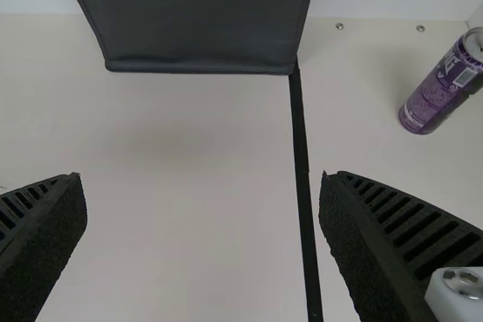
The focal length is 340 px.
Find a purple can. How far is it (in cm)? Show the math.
Location: (448, 86)
Edge pixels: (438, 63), (468, 97)
Size in the image = sqrt((468 - 438)^2 + (97 - 63)^2) = 45 px
Physical size: about 5.4 cm
Distance = focal length * physical size / size in the image = 340 * 5.4 / 45 = 40.8 cm
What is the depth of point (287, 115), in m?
0.51
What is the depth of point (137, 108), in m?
0.51
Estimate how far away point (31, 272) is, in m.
0.08
